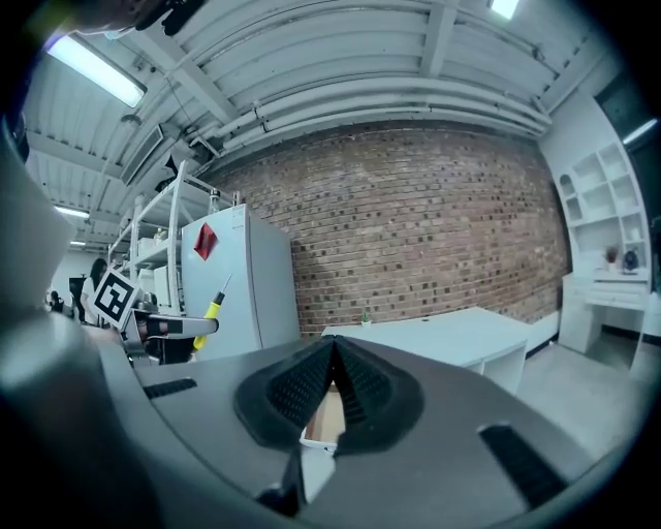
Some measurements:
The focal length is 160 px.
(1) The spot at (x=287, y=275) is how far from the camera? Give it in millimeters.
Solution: It's about 1041 mm away.
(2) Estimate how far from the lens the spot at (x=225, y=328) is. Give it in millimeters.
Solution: Depth: 617 mm.
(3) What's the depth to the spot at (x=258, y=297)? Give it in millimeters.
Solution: The camera is 676 mm from the spot at (x=258, y=297).
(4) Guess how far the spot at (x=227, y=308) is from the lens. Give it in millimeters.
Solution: It's 618 mm away.
